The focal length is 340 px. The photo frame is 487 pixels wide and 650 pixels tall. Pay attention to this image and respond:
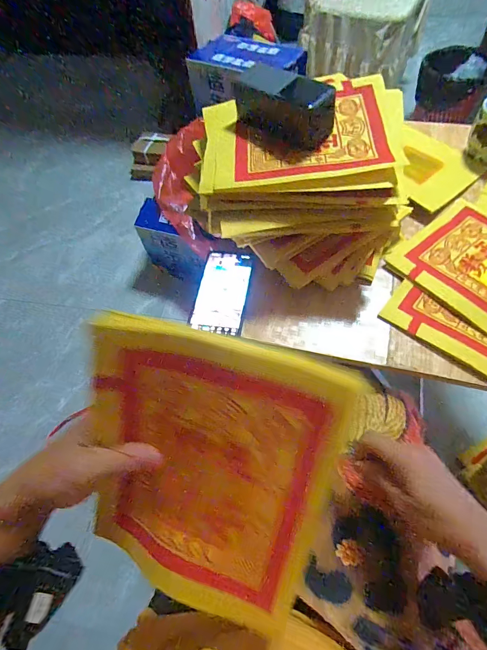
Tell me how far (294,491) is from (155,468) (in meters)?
0.177

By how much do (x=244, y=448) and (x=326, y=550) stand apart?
0.477ft

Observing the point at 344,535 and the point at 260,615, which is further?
the point at 344,535

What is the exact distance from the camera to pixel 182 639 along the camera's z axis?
0.307 metres

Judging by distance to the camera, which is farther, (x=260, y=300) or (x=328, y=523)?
(x=260, y=300)

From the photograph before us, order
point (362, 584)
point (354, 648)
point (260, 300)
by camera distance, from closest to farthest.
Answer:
point (354, 648)
point (362, 584)
point (260, 300)

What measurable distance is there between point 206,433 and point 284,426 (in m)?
0.105

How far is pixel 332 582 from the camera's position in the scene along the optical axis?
370 mm

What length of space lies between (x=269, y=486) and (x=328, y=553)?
0.313ft

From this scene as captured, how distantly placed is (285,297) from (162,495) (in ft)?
0.989

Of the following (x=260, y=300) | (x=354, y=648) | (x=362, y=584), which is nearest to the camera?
(x=354, y=648)

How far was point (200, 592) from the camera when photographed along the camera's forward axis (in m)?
0.331

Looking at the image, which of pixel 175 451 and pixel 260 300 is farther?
pixel 260 300

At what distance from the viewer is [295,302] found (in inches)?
19.75

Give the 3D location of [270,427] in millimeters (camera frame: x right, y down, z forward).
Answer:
(35, 134, 436)

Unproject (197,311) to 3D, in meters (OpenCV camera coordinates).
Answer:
(-0.066, -0.020, 0.486)

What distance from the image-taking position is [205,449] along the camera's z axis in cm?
39.6

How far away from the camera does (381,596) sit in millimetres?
356

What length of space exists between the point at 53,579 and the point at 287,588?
23.4cm

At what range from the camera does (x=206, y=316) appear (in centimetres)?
47.5

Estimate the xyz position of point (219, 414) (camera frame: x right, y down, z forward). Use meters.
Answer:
(-0.029, 0.109, 0.410)

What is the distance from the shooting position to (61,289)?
28.0cm

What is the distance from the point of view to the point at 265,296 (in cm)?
49.1
